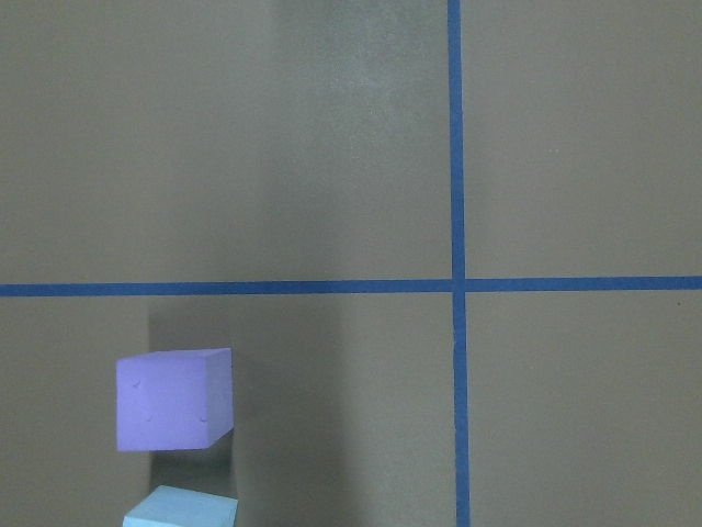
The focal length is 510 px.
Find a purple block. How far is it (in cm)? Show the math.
Pixel: (173, 394)
Endpoints: (117, 401), (232, 398)
Size in the image = sqrt((232 - 117)^2 + (401 - 398)^2) = 115 px
Real size: about 8.1 cm
Distance from the camera = focal length * real size / size in the image = 510 * 8.1 / 115 = 35.9 cm
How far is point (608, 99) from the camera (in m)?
0.391
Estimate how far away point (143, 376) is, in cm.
33.6
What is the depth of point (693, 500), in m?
0.368
